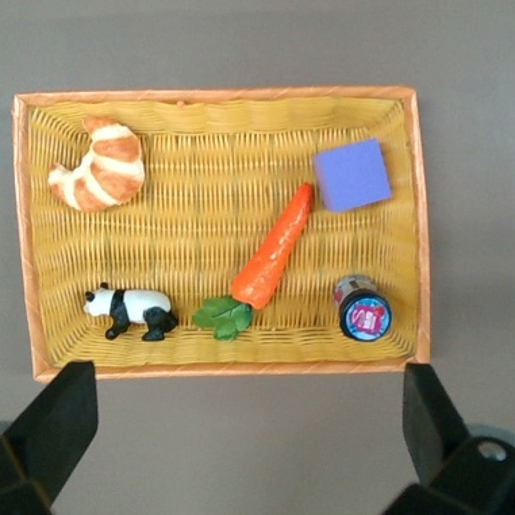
[request] Could a parallel gripper set to 500 millimetres close around the basket?
[reply] Yes.
[request] Longest visible extent of the basket? Tell me briefly.
[reply] Maybe 395 millimetres.
